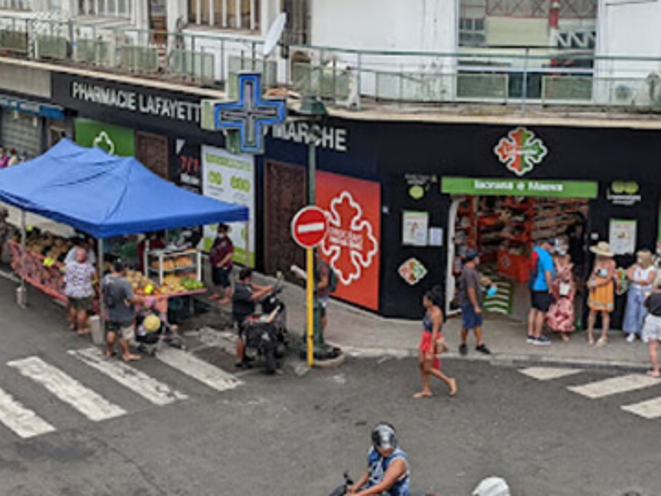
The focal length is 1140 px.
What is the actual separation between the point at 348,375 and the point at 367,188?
383 cm

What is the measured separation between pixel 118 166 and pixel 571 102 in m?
8.00

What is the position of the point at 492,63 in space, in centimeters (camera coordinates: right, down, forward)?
(260, -296, 1823)

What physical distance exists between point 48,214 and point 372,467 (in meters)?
10.9

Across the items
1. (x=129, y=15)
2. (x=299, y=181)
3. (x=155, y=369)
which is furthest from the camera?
(x=129, y=15)

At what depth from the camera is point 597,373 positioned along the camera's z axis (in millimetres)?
16659

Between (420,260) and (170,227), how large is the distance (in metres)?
4.14

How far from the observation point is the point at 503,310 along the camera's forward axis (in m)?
19.6

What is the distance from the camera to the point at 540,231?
20.2 metres

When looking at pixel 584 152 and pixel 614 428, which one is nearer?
pixel 614 428

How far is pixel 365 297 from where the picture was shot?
777 inches

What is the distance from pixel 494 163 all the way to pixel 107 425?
716cm

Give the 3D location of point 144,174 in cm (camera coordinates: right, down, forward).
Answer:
(-321, -128, 2023)

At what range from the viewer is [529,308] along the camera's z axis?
19751mm

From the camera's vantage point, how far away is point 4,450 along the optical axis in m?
13.9

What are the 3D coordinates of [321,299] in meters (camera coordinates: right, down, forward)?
(-0.13, 0.77, 17.29)

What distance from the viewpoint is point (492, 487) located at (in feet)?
29.7

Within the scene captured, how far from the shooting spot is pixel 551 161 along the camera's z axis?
1769cm

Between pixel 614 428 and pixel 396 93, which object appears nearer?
pixel 614 428

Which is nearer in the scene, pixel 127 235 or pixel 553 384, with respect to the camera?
pixel 553 384

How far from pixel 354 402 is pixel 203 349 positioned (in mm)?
3500

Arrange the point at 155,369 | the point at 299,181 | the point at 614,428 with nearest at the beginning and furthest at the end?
the point at 614,428
the point at 155,369
the point at 299,181

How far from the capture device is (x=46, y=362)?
685 inches
